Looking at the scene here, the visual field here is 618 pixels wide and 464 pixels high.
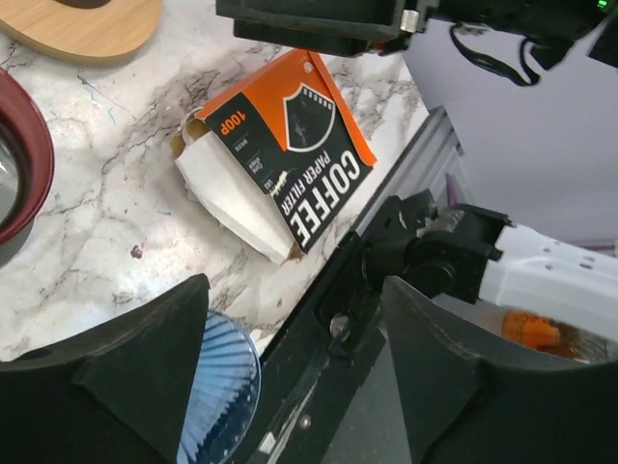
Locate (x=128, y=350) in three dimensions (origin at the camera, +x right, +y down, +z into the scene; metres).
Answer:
(-0.041, 0.025, 0.084)

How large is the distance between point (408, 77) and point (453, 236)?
31.3 cm

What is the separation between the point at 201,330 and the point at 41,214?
0.551ft

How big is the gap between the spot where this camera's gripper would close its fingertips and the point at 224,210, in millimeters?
148

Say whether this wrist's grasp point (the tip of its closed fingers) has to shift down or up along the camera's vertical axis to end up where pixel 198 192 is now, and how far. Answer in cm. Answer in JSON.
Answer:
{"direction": "up", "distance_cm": 5.0}

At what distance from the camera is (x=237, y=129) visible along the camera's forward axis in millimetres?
272

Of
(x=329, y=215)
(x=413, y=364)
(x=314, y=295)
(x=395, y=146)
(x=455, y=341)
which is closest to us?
(x=455, y=341)

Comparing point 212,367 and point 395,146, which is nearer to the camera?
point 212,367

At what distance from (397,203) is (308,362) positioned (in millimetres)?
233

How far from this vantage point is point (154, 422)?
0.097 meters

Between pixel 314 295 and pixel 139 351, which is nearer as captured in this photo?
pixel 139 351

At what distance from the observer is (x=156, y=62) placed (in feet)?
0.957

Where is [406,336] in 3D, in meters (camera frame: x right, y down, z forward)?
(0.028, 0.030, 0.112)

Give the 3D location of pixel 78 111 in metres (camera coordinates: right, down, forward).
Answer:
(-0.157, -0.084, 0.252)

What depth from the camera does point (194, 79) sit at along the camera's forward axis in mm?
312

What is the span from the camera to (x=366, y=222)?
45.3cm

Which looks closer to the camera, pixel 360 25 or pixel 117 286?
pixel 360 25

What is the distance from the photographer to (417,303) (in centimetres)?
11.1

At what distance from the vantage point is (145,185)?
279 mm

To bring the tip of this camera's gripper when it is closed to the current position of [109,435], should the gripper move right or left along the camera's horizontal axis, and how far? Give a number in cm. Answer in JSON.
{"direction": "left", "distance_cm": 3.4}

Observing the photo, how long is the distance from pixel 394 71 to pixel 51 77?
0.417 meters

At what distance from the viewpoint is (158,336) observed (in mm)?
100

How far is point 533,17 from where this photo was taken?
0.678 ft

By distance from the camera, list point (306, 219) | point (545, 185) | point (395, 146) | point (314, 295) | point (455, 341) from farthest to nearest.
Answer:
point (545, 185), point (395, 146), point (314, 295), point (306, 219), point (455, 341)

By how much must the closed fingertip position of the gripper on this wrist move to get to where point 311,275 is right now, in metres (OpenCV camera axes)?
(0.006, 0.021, 0.239)

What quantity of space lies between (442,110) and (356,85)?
0.206 m

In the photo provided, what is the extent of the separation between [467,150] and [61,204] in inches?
22.80
